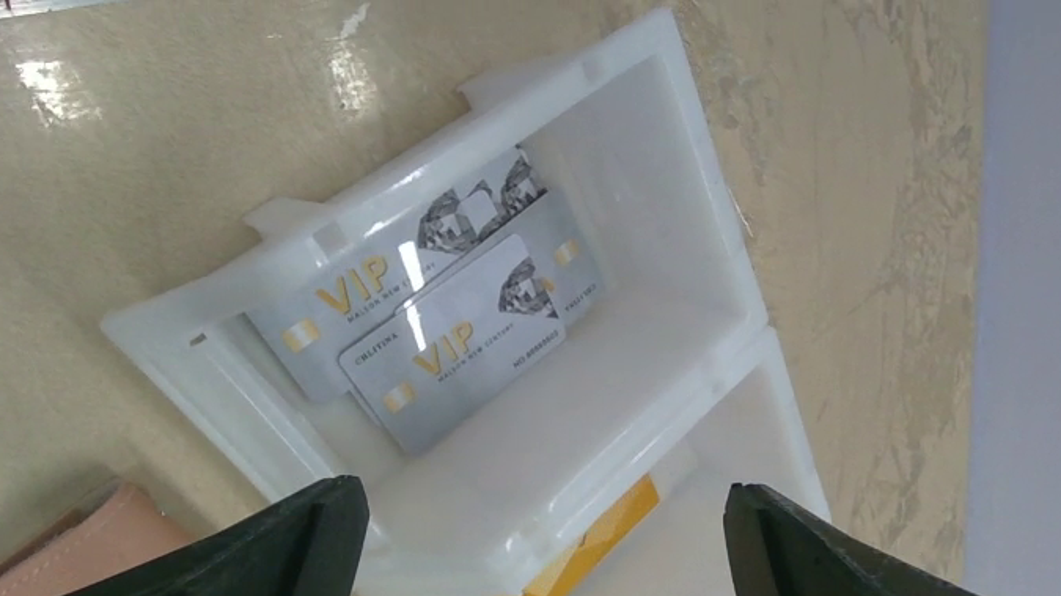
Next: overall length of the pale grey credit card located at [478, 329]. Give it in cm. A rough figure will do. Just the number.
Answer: 9
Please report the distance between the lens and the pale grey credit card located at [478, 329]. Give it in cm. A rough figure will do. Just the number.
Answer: 27
